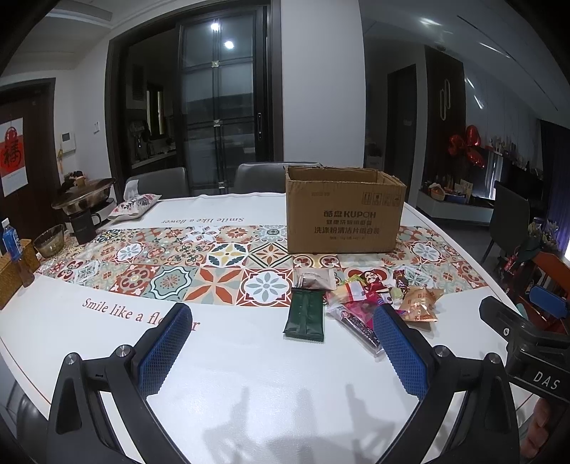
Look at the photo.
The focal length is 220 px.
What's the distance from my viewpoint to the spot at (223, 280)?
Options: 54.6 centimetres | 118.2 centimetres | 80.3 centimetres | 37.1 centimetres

37.1 centimetres

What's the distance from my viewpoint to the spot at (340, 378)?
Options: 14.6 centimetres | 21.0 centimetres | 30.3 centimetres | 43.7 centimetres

21.0 centimetres

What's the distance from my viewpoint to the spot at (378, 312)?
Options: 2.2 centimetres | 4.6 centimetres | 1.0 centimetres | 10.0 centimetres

10.0 centimetres

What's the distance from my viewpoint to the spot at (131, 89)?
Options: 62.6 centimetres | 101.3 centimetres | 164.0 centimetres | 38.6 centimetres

164.0 centimetres

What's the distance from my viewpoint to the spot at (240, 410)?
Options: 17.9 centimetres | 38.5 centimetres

17.9 centimetres

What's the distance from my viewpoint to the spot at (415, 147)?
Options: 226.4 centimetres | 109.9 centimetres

226.4 centimetres

